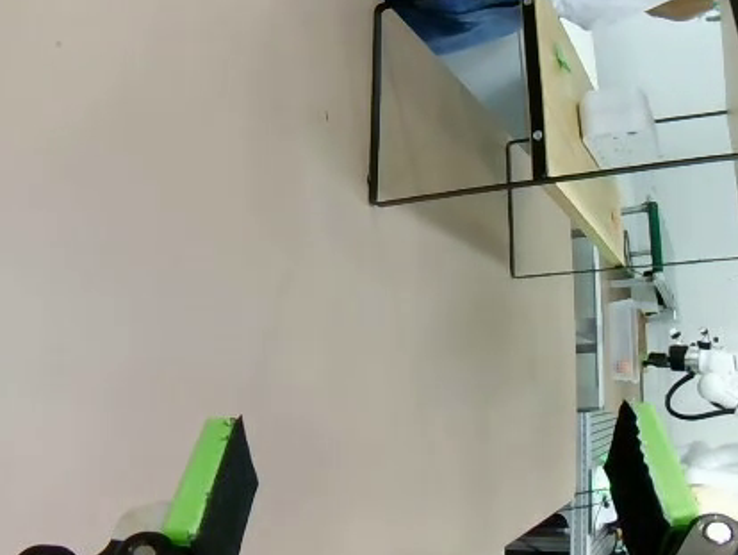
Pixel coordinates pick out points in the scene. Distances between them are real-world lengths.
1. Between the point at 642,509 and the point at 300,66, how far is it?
about 0.444 m
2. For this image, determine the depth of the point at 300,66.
about 0.485 m
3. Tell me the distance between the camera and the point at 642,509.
about 0.108 m
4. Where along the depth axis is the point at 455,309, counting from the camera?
about 0.712 m
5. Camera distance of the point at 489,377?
about 0.792 m
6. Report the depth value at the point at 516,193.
about 0.954 m
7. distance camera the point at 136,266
about 0.335 m
